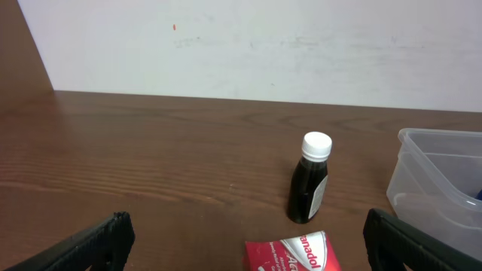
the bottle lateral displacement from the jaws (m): right 0.074
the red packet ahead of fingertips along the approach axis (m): 0.086
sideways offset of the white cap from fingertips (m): right 0.078
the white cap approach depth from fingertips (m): 0.157
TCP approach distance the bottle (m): 0.151
